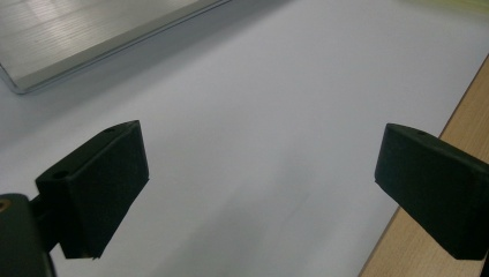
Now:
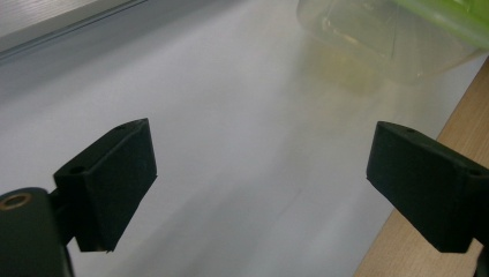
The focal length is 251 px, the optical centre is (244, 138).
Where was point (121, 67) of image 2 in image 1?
[142, 90]
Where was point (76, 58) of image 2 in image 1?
[102, 84]
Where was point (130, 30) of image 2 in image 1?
[149, 58]
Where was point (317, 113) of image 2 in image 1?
[322, 125]
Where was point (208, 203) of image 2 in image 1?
[223, 209]
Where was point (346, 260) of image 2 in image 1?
[355, 259]
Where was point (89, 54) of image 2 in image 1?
[113, 80]
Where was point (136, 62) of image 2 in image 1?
[155, 86]
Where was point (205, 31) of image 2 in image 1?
[216, 55]
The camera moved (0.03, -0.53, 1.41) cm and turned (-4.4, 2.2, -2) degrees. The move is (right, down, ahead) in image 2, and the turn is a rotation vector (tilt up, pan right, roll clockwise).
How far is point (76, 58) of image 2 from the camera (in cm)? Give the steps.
Match in image 1: (102, 84)
Lens distortion: small
With the camera's turn undone = (102, 84) rotated by (4.4, -2.2, 2) degrees = (88, 57)
Shift in x = 88 - 76 = 12 px
Pixels from centre = 88 - 244 = -156 px
Depth = (focal length × move right - pixels from centre × move ahead) / shift = (251 × 0.03 - (-156) × 1.41) / 12 = (7.53 - (-219.96)) / 12 = 227.49 / 12 = 19.0 cm
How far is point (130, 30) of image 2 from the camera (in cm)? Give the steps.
Match in image 1: (149, 58)
Lens distortion: small
With the camera's turn undone = (149, 58) rotated by (4.4, -2.2, 2) degrees = (138, 31)
Shift in x = 138 - 130 = 8 px, too small to triangulate
Estimated depth ≈ 20.2 cm
